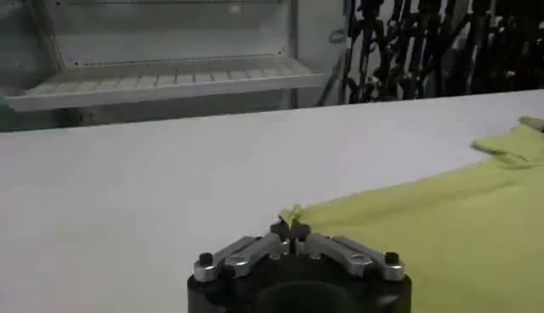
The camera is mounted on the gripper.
I need to know which is nearer the camera, the spot at pixel [281, 196] or the spot at pixel [22, 123].
A. the spot at pixel [281, 196] B. the spot at pixel [22, 123]
A. the spot at pixel [281, 196]
Figure out whether the spot at pixel [181, 49] or the spot at pixel [167, 220] is nearer the camera.
A. the spot at pixel [181, 49] B. the spot at pixel [167, 220]
B. the spot at pixel [167, 220]
Looking at this photo, is the spot at pixel [458, 282] or the spot at pixel [70, 90] farther from where the picture was taken?
A. the spot at pixel [458, 282] B. the spot at pixel [70, 90]
B. the spot at pixel [70, 90]
distance the spot at pixel [458, 282] and the spot at pixel [167, 220]
A. 221 mm B. 381 mm
A. 221 mm
